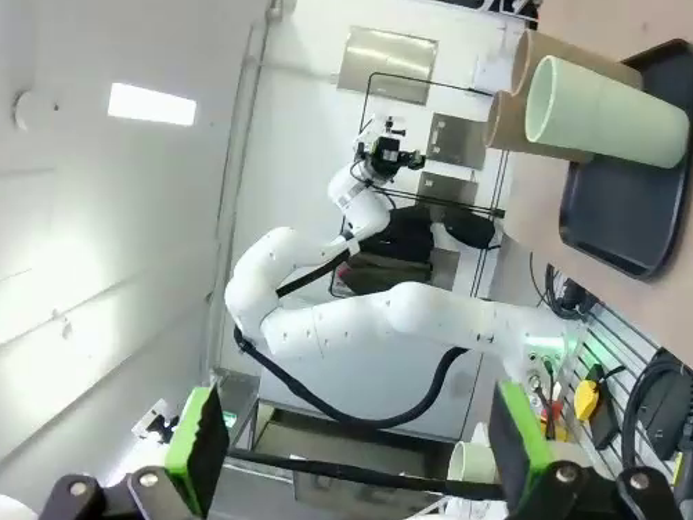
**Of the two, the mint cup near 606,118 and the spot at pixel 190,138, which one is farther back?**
the spot at pixel 190,138

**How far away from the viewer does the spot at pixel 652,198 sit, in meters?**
about 0.476 m

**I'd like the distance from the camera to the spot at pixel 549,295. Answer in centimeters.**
about 101.4 cm

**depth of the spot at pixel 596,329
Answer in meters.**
about 0.849 m

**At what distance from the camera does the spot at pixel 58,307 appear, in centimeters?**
about 217.0 cm

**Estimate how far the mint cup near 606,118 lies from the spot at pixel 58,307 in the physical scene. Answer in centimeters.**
about 244.1 cm

